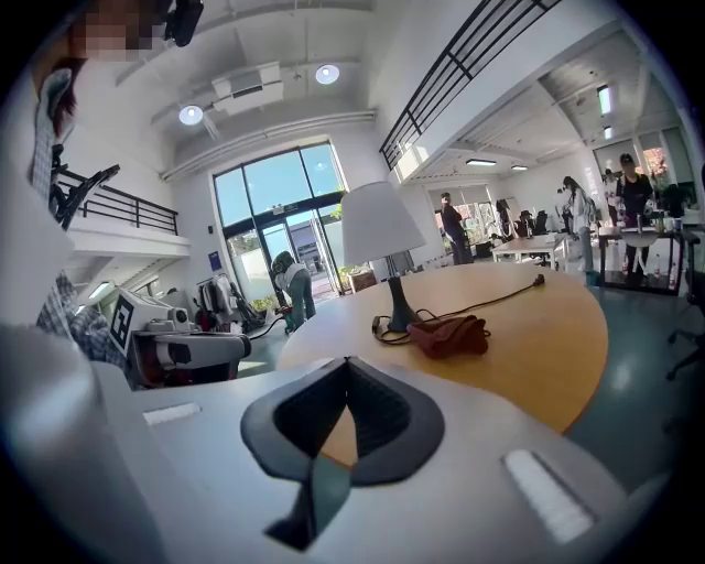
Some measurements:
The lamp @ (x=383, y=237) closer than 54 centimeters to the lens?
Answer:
yep
